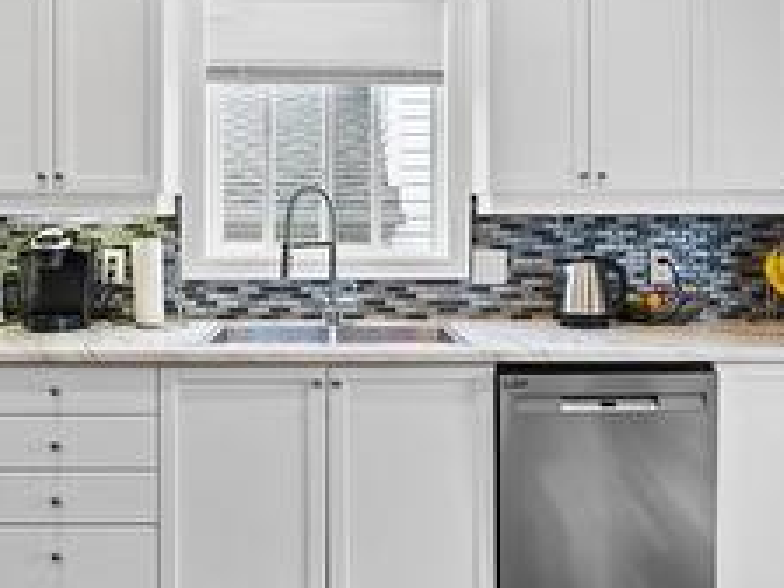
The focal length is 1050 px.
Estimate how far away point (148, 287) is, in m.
3.439
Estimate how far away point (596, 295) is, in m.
3.441
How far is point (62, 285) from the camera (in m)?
3.375
